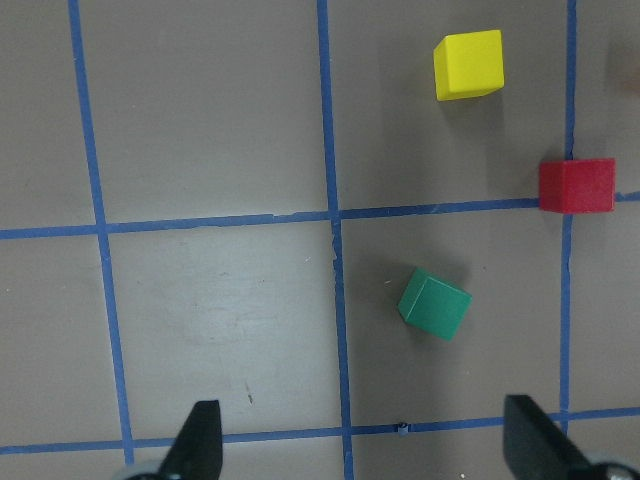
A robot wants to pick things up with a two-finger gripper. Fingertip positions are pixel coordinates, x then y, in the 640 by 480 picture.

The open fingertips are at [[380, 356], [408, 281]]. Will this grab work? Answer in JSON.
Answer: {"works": false, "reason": "finger_hits_object"}

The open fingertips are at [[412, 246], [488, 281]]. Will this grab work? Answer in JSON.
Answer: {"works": false, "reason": "slips"}

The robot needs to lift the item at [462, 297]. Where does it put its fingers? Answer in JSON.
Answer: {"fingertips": [[413, 336], [448, 263]]}

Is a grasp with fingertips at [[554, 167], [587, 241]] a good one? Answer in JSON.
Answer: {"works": false, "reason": "finger_hits_object"}

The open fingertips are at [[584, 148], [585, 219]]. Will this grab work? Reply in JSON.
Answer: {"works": true}

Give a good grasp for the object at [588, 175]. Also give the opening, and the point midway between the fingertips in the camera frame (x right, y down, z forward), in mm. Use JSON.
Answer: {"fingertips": [[562, 224], [568, 145]], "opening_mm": 78, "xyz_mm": [238, -53, 457]}

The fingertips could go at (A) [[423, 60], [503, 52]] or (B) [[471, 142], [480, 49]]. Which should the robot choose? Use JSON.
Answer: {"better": "A", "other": "finger_hits_object"}

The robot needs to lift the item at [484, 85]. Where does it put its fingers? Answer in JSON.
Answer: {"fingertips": [[460, 115], [469, 21]]}

